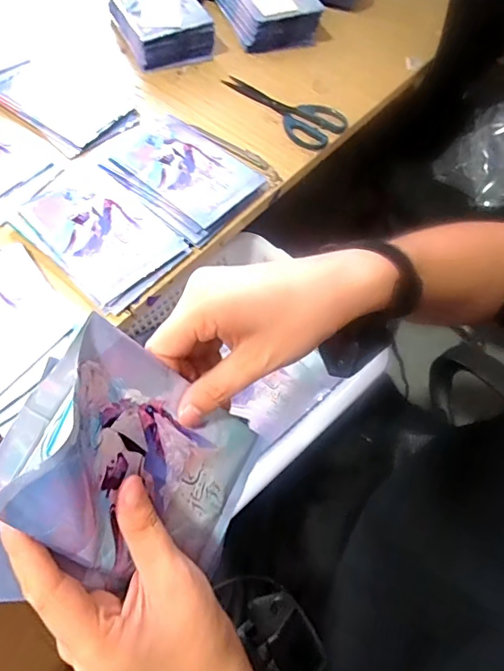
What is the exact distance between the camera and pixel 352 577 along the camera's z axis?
0.450 meters

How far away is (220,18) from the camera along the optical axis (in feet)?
2.451

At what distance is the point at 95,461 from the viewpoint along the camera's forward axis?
24.5 cm

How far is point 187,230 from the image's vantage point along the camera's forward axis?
20.45 inches

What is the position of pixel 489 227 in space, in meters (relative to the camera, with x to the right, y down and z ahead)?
(0.211, -0.098, 0.424)

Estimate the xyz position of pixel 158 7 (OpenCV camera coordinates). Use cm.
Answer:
(-14.7, -51.0, 66.8)

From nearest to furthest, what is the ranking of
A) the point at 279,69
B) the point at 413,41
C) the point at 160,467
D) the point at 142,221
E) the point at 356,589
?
the point at 160,467 → the point at 356,589 → the point at 142,221 → the point at 279,69 → the point at 413,41

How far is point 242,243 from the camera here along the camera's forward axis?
60.6 centimetres

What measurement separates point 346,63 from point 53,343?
682 millimetres

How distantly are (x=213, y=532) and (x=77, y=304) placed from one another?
0.271 meters

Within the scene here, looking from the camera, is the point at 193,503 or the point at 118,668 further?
the point at 193,503

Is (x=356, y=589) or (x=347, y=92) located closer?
(x=356, y=589)

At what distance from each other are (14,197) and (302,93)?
0.453m

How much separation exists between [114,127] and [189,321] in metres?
0.454

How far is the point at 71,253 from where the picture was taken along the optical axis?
0.484 m

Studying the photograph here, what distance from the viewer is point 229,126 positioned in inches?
24.72

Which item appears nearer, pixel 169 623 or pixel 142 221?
pixel 169 623

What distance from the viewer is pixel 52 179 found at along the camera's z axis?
550mm

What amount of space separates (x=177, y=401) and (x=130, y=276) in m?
0.238

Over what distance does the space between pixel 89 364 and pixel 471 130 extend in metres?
0.951

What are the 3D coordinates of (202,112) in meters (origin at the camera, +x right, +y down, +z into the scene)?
(-0.074, -0.326, 0.640)

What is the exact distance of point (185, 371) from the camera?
0.302 metres

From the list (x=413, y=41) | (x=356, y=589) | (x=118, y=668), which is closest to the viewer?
(x=118, y=668)
